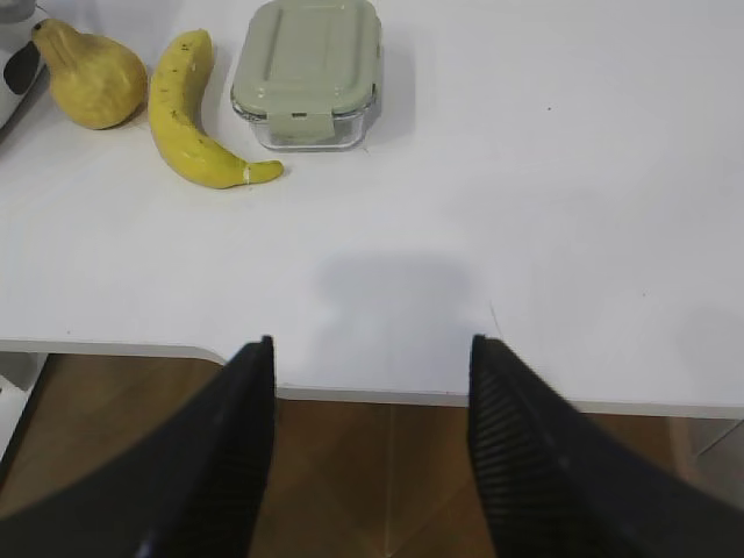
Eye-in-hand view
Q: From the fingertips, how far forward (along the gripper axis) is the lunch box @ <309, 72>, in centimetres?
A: approx. 33.0 cm
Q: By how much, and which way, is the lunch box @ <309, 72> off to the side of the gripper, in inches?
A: 1.4 in to the left
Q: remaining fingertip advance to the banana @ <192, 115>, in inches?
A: approx. 14.2 in
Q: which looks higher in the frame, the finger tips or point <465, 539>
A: the finger tips
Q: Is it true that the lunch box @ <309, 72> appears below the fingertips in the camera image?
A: no
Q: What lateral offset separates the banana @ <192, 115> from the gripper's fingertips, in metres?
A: 0.132 m to the left
